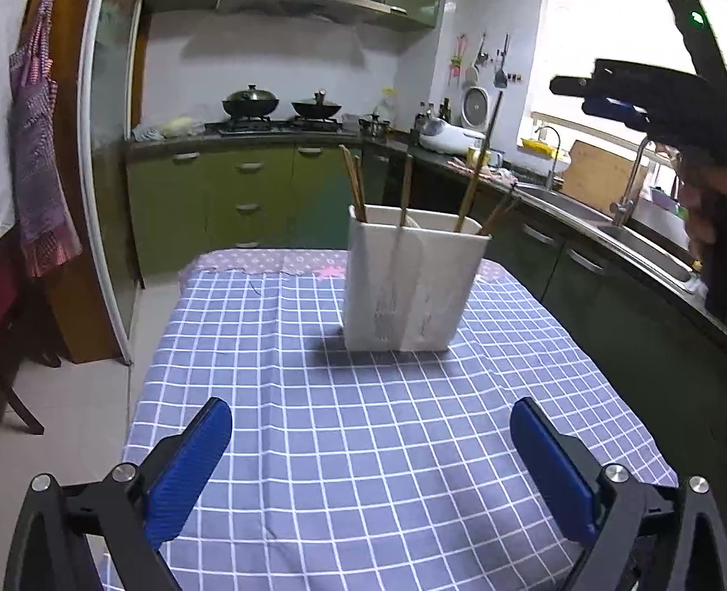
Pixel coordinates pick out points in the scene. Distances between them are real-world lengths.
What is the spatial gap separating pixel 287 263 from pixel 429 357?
29.3cm

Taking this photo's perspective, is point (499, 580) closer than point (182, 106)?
Yes

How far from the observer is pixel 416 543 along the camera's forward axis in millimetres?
209

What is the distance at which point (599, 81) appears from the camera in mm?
148

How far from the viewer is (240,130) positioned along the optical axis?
159.6 centimetres

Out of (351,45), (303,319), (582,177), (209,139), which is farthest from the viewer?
(351,45)

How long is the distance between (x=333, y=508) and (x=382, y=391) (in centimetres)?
14.2

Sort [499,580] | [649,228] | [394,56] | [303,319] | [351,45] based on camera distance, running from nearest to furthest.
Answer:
[499,580] < [303,319] < [649,228] < [351,45] < [394,56]

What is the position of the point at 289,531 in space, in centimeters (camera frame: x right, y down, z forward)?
(-5.7, 17.6, 20.6)

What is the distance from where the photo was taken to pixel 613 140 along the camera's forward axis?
109.1 cm

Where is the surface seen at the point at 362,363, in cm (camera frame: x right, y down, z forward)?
(-0.1, 7.7, 38.3)

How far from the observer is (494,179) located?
1.151 m

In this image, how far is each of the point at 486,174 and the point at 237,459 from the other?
1.276 m

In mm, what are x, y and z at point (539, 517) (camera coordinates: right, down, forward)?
(157, 197, 227)

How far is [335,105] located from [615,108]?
1875mm

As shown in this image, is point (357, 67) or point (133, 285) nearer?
point (133, 285)

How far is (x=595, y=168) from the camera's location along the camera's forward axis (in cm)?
114.6

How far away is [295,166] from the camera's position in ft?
5.541

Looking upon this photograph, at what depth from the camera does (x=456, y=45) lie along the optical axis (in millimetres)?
1665

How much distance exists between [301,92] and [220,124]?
58.2cm

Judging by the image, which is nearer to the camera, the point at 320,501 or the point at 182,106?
the point at 320,501

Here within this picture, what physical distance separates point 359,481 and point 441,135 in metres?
1.637

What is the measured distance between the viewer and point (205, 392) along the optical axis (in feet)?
1.021
